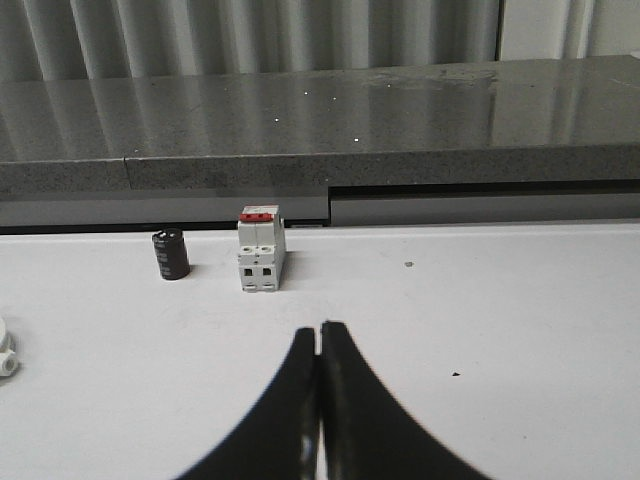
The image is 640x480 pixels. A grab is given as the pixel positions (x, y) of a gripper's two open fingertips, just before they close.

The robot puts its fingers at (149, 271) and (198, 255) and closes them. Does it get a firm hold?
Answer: Yes

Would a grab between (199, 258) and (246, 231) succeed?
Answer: No

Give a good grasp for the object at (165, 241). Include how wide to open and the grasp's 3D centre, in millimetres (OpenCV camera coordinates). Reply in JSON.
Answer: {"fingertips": [[147, 266], [197, 255]], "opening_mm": 51, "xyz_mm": [-148, 34, 508]}

